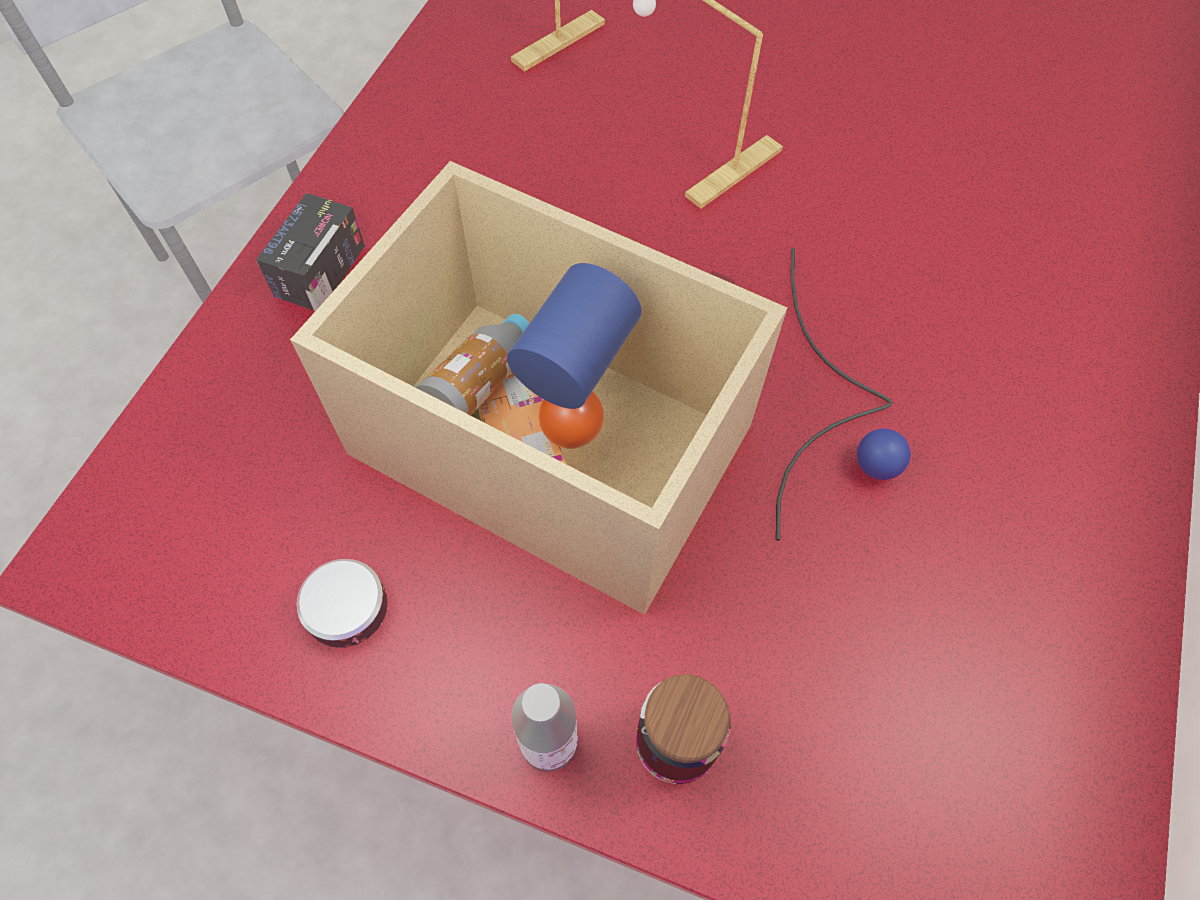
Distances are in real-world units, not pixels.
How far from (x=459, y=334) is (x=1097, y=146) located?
0.928m

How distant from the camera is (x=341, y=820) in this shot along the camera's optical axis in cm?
158.4

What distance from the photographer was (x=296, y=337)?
0.824 m

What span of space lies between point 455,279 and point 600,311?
26.3 centimetres

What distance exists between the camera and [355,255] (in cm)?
114.5

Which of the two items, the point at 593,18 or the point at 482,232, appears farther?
the point at 593,18

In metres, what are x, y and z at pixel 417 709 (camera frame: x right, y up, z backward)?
(-0.178, -0.254, -0.881)

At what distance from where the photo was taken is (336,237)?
42.82 inches

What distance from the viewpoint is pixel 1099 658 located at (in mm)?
912

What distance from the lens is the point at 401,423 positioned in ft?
2.784

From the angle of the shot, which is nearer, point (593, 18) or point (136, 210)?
point (593, 18)

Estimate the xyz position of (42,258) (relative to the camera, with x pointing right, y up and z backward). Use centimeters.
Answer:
(-135.0, 46.4, -218.3)

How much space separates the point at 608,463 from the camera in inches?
39.78

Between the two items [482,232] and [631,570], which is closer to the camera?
[631,570]

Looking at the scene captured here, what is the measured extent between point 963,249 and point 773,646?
1.977 feet

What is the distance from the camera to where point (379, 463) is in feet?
3.223

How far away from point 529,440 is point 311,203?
1.434 feet

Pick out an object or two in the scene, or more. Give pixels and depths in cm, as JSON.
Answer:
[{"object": "can", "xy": [342, 603], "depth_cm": 89.6}]
